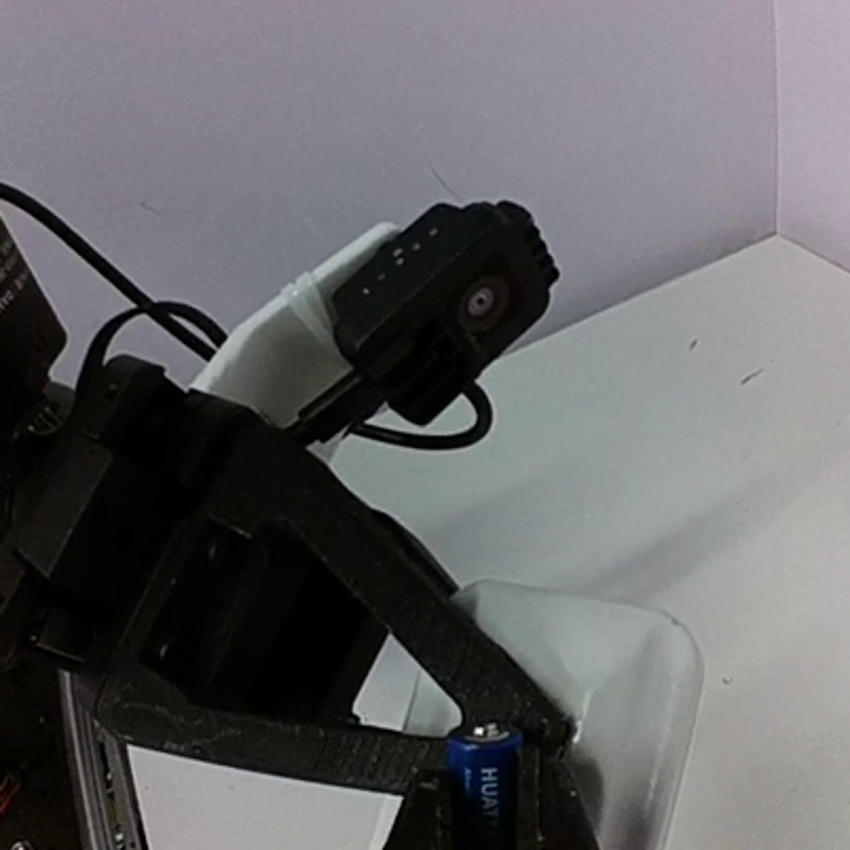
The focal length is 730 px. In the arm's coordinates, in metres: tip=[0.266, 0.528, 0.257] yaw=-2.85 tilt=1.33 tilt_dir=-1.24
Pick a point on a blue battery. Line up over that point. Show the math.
Blue battery: at (487, 804)
Going straight down, the gripper lands at: (485, 799)
Offset right in the image: about 0.002 m
Offset up in the image: about -0.004 m
Image right, in the arm's axes = (cos(yaw), sin(yaw)) = (cos(-2.85), sin(-2.85)) = (-0.958, -0.287)
Image up, in the arm's axes = (-sin(yaw), cos(yaw)) = (0.287, -0.958)
Move = offset right * image right + offset up * image up = 0.002 * (-0.958, -0.287) + (-0.004) * (0.287, -0.958) = (-0.003, 0.003) m
Target = tip + move = (0.266, 0.528) + (-0.003, 0.003) = (0.263, 0.531) m
Length of the move = sqrt((-0.003)^2 + 0.003^2) = 0.004 m
Lined up before moving (within 0.02 m)? 0.004 < 0.02, so yes
